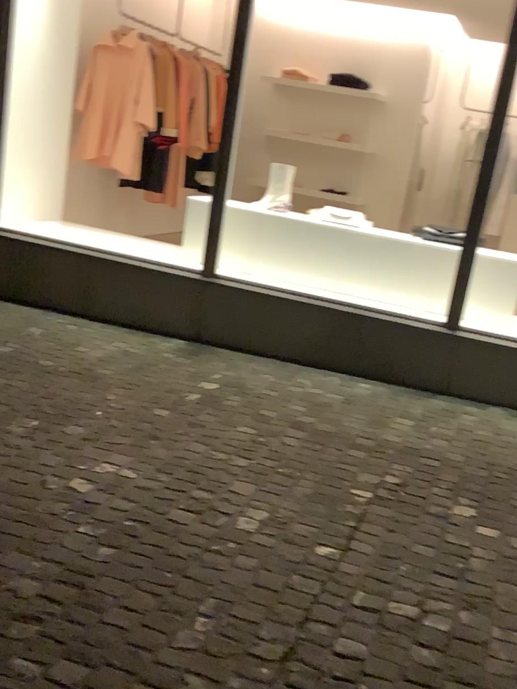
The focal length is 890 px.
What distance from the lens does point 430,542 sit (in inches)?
126

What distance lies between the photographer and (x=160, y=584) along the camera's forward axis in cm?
266

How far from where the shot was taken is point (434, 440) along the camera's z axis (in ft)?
14.1

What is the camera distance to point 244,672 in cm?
229

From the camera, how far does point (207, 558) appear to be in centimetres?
285

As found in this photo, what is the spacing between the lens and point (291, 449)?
154 inches

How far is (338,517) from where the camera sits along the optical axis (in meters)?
3.30

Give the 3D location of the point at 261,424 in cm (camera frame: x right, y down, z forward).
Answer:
(2, 38, 418)

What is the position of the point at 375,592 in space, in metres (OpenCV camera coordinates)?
(0.37, 0.79, 2.79)

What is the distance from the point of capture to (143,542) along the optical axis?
2.90 metres

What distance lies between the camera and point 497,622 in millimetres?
2694
